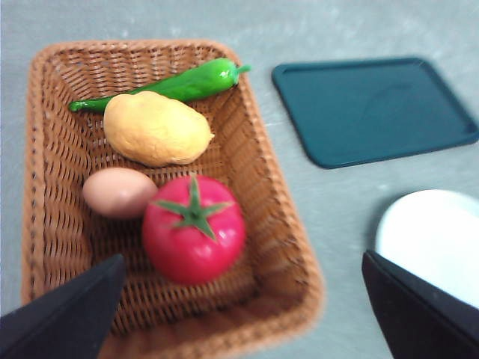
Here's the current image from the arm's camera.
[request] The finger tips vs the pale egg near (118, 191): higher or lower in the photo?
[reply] The finger tips are lower in the photo.
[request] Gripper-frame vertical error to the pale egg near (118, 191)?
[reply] In the end effector's frame, the vertical correction needed to align with the pale egg near (118, 191) is 0.034 m down.
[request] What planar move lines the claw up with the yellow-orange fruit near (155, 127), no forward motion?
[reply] The planar move that aligns the end effector with the yellow-orange fruit near (155, 127) is 0.077 m left and 0.012 m up.
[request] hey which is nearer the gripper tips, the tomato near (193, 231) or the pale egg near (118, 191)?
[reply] If you compare the tomato near (193, 231) and the pale egg near (118, 191), the one nearest the gripper jaws is the tomato.
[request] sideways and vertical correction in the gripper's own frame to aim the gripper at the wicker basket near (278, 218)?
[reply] In the tool frame, pointing the fingers straight at the wicker basket near (278, 218) calls for a shift of 0.026 m right and 0.057 m down.
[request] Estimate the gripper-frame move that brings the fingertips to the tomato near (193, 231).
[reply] The fingertips will meet the tomato near (193, 231) after a gripper-frame move of 0.037 m left, 0.045 m down and 0.102 m forward.
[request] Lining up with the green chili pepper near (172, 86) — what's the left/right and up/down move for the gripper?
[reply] In the wrist camera view, aligning the jaws with the green chili pepper near (172, 86) takes a move of 0.073 m left and 0.040 m up.
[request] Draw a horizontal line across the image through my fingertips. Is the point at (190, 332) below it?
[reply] Yes.
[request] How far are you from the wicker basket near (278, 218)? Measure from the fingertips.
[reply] The distance separating the wicker basket near (278, 218) from the fingertips is 0.160 m.
